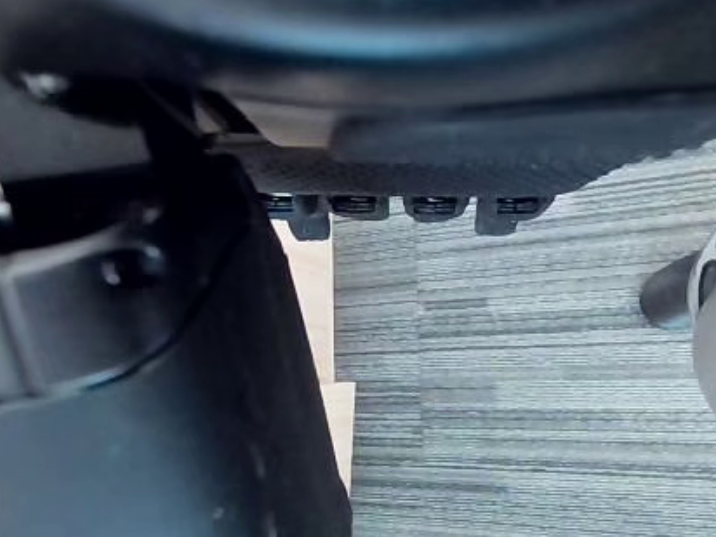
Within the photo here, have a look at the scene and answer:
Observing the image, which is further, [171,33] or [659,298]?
[659,298]

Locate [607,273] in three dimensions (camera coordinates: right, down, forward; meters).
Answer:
(0.266, 0.007, 0.557)

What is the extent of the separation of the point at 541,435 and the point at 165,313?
1.895ft

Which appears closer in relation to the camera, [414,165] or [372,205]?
[414,165]

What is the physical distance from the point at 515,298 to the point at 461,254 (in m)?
0.082

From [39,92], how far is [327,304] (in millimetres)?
628

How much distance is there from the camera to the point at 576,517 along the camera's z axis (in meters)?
0.524

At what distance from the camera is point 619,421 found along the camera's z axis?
0.526 metres

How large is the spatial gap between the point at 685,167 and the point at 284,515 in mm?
613

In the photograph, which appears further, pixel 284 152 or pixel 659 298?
pixel 659 298

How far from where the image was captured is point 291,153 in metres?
0.071

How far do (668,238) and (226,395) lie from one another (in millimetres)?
593

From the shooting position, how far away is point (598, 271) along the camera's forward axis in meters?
0.561

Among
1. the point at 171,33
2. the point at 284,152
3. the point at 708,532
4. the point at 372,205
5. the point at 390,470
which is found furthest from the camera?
the point at 390,470

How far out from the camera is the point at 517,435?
0.562 metres

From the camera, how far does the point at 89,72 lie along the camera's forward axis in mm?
49

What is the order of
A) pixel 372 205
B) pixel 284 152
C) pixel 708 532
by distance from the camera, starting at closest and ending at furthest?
pixel 284 152 < pixel 372 205 < pixel 708 532

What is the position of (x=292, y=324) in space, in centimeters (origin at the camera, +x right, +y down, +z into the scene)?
(-0.9, 0.8, 7.1)

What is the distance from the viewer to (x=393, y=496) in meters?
0.603

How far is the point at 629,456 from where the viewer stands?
0.516 m

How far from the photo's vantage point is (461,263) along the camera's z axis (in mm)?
622

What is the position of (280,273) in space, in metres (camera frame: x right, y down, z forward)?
(-0.010, 0.001, 0.068)

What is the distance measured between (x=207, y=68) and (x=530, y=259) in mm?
580
